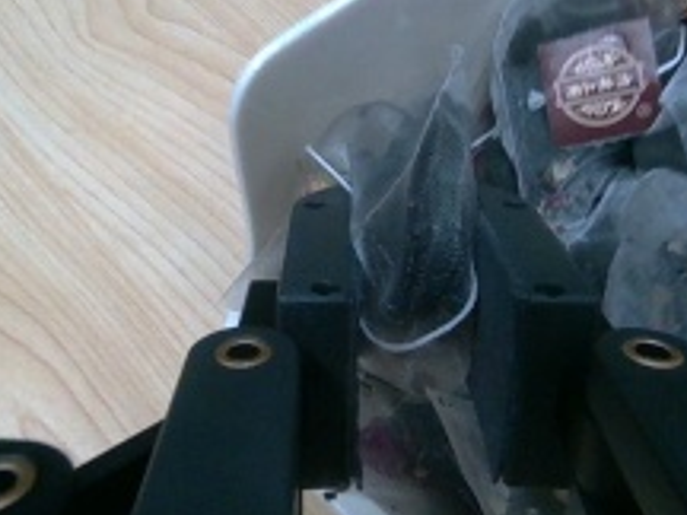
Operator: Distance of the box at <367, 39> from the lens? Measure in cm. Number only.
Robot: 11.3
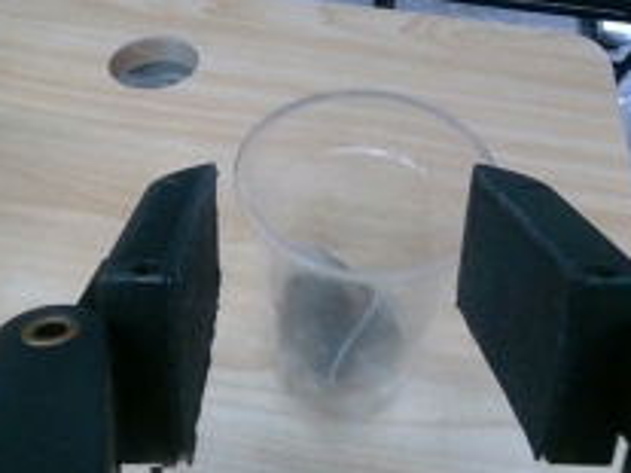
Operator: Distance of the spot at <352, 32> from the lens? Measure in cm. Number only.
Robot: 38.5
